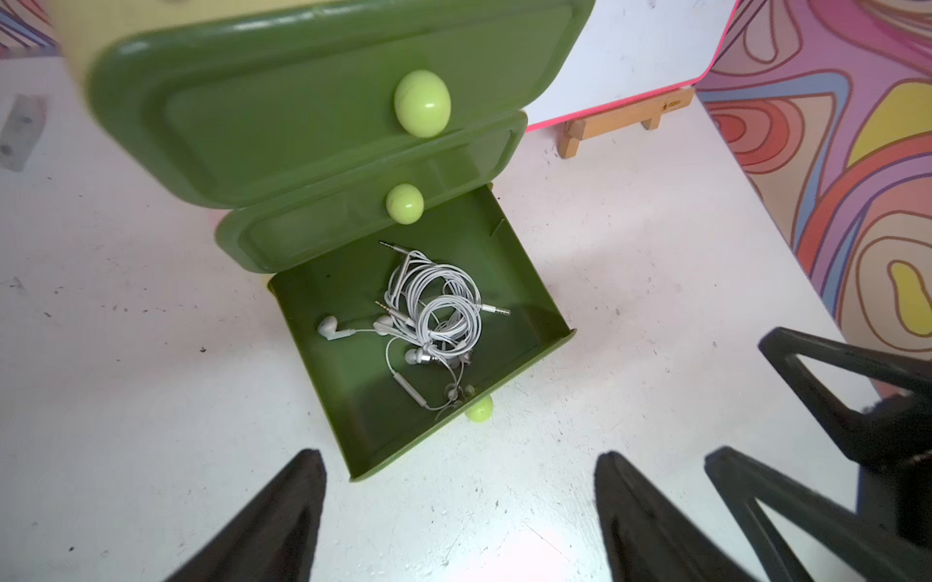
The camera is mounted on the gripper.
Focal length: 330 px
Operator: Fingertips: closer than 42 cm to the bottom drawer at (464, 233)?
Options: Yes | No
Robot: Yes
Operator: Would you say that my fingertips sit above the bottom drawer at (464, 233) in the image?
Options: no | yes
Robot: no
